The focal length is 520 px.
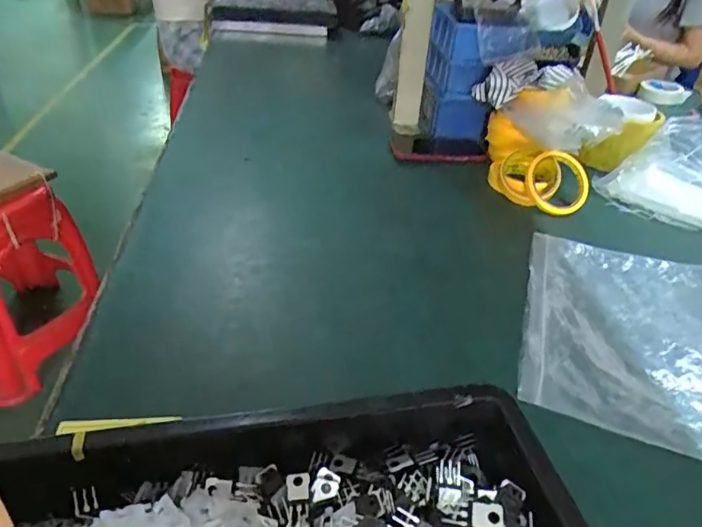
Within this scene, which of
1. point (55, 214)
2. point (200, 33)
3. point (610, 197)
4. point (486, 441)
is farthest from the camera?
point (200, 33)

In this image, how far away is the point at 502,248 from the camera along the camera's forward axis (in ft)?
2.115

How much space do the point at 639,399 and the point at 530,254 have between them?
8.86 inches

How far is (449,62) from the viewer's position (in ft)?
3.085

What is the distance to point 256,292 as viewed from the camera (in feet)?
1.899

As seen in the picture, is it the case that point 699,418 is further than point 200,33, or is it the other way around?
point 200,33

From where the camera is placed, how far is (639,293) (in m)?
0.614

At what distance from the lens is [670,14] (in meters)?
1.755

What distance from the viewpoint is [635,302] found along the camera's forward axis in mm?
598

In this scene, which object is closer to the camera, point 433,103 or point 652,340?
point 652,340

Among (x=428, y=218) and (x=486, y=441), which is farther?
(x=428, y=218)

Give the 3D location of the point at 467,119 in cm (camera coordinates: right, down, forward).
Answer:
(21.5, -26.4, 96.0)

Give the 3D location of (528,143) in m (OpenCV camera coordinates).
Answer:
(0.288, -0.194, 0.845)

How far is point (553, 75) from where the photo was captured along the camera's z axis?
0.882 metres

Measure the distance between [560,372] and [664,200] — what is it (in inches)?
18.86

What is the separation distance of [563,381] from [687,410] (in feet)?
0.372

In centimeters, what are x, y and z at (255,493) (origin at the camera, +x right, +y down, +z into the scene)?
(-6.4, 15.4, 34.9)

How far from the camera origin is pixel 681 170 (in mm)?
835

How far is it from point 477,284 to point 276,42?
1.357 m

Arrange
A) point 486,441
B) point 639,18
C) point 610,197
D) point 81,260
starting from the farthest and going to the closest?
1. point 639,18
2. point 81,260
3. point 610,197
4. point 486,441

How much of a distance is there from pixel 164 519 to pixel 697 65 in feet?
7.463

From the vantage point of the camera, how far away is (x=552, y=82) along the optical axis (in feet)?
2.818

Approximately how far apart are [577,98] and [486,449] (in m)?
0.588
